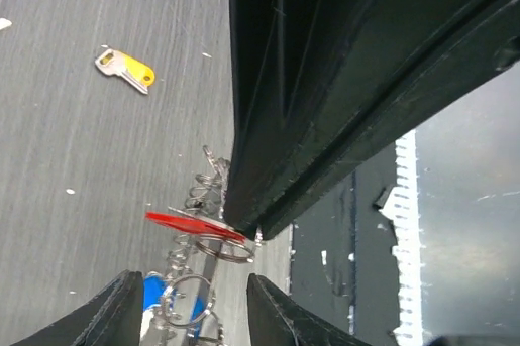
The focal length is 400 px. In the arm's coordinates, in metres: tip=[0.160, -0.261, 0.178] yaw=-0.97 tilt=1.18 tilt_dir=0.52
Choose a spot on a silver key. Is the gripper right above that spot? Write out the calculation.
Silver key: at (111, 64)
Spot straight below the gripper: (155, 316)
Error right in the image ~ -0.046 m
Error up in the image ~ 0.217 m
Image right, in the arm's axes = (cos(yaw), sin(yaw)) = (cos(-0.97), sin(-0.97)) = (0.565, -0.825)
Image up, in the arm's axes = (-sin(yaw), cos(yaw)) = (0.825, 0.565)
Move = error right * image right + error up * image up = -0.046 * (0.565, -0.825) + 0.217 * (0.825, 0.565) = (0.153, 0.161) m
New position = tip + move = (0.160, -0.261) + (0.153, 0.161) = (0.313, -0.100) m
Length of the move = sqrt(0.153**2 + 0.161**2) = 0.222 m
Lined up (within 0.02 m)? 0.222 >= 0.02, so no
